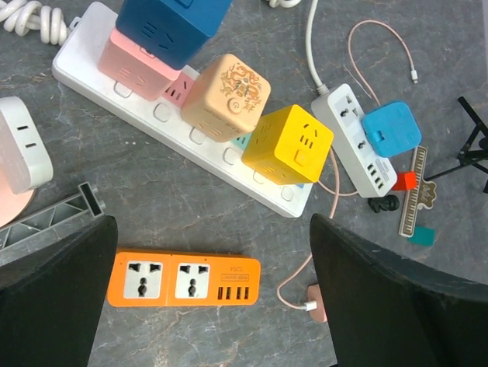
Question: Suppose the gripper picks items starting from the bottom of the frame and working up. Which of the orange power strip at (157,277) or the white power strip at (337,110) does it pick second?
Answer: The white power strip

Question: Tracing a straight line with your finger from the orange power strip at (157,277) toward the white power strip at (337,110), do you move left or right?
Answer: Right

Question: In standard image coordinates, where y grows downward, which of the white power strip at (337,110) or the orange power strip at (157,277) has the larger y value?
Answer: The orange power strip

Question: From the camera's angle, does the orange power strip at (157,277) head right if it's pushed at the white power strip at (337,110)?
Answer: Yes

